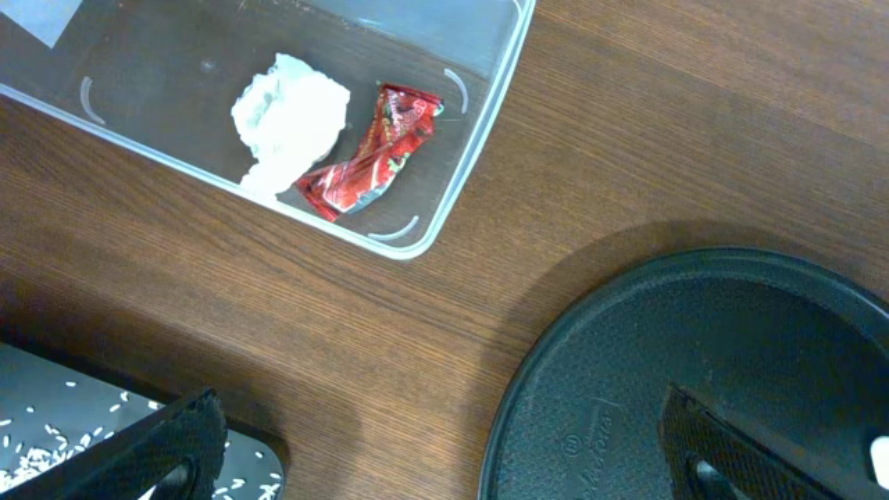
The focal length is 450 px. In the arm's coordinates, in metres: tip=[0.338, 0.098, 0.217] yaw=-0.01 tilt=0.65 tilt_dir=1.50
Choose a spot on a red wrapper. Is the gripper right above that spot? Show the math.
Red wrapper: pixel (341, 188)
Going straight down, the gripper lands at: (429, 361)
Error right in the image ~ -0.061 m
Error up in the image ~ 0.111 m
Image right, in the arm's axes = (cos(yaw), sin(yaw)) = (cos(-0.01), sin(-0.01)) = (1.000, -0.010)
Image up, in the arm's axes = (-sin(yaw), cos(yaw)) = (0.010, 1.000)
Move = error right * image right + error up * image up = -0.061 * (1.000, -0.010) + 0.111 * (0.010, 1.000) = (-0.060, 0.112) m
New position = tip + move = (0.338, 0.098) + (-0.060, 0.112) = (0.278, 0.210) m
Length of the move = sqrt((-0.060)**2 + 0.112**2) = 0.127 m
Lined up (within 0.02 m)? 0.127 >= 0.02, so no
